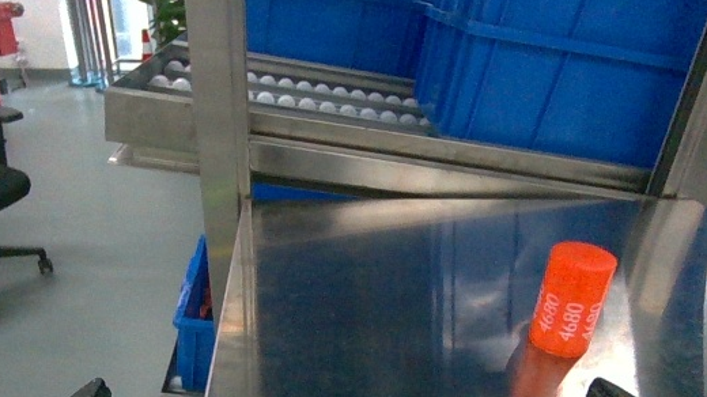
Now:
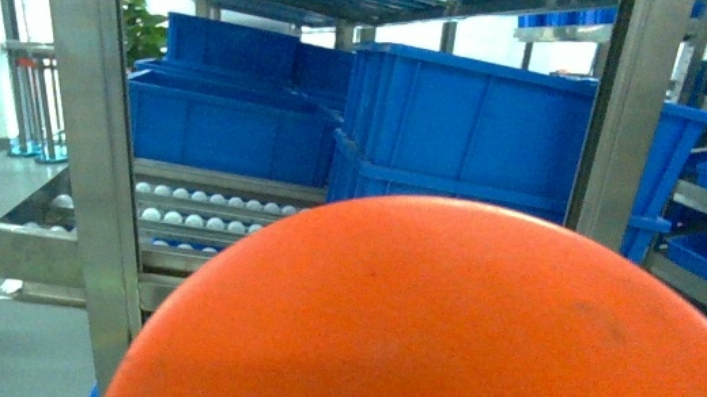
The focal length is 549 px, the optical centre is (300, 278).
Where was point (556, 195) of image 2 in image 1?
[677, 53]
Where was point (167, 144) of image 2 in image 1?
[252, 34]
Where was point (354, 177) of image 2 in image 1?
[456, 41]
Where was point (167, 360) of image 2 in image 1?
moved
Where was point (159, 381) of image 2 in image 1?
moved
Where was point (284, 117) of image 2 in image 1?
[370, 1]
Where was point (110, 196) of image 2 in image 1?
[226, 47]
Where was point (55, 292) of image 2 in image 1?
[166, 156]
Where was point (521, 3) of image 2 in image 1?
out of view
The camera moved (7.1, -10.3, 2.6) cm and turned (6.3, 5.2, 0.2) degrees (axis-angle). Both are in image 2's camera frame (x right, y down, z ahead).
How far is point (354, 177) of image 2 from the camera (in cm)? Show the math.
Match in image 1: (456, 41)
Lens distortion: small
Without the rotation = (456, 41) rotated by (-6.3, -5.2, -0.2) degrees = (398, 113)
Parallax in y = 113 − 177 = -64 px
Pixels from centre = 113 − 278 = -165 px
Depth = (focal length × move down − pixels from centre × move ahead) / parallax = (549 × (-10.3) − (-165) × 2.6) / (-64) = (-5654.7 − (-429)) / (-64) = -5225.7 / (-64) = 81.7 cm
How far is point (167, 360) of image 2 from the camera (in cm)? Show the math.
Match in image 1: it moved, so can't triangulate
Depth by eye ≈ 6.5 cm
